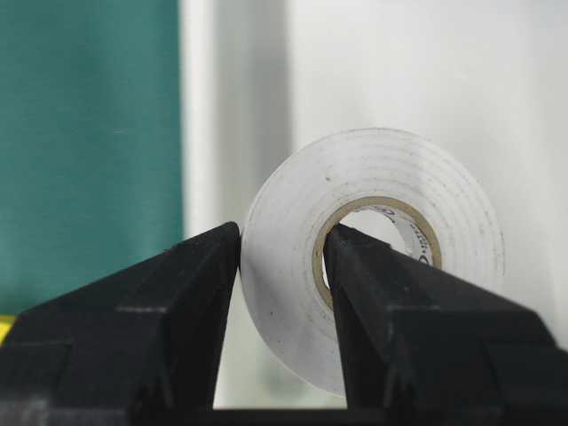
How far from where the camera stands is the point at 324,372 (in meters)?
0.150

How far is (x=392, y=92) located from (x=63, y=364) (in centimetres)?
19.9

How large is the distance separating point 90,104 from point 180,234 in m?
0.062

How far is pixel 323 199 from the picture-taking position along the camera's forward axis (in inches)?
6.03

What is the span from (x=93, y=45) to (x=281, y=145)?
85 mm

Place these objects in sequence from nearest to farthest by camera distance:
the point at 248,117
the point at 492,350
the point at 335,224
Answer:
the point at 492,350 → the point at 335,224 → the point at 248,117

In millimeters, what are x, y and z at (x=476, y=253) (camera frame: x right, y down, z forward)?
(54, 9, 159)

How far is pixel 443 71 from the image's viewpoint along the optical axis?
0.251 m

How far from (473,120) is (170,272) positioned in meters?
0.184

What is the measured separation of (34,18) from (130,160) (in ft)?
0.221

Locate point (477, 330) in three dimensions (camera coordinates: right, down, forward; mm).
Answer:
(28, 15, 82)

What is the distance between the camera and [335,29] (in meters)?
0.245

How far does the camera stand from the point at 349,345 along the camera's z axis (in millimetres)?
125

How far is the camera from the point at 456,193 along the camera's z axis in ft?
0.518

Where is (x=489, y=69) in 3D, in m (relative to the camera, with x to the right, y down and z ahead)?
(0.092, -0.067, 0.254)

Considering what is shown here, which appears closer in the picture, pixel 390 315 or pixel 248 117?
pixel 390 315

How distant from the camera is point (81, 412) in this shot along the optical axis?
0.259ft

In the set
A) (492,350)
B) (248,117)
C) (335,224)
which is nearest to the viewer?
(492,350)

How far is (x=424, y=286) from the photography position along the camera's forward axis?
0.327 ft

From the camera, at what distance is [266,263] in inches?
5.90

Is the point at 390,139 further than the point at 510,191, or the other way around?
the point at 510,191

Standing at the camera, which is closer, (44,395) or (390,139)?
(44,395)

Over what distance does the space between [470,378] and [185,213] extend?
0.166 metres
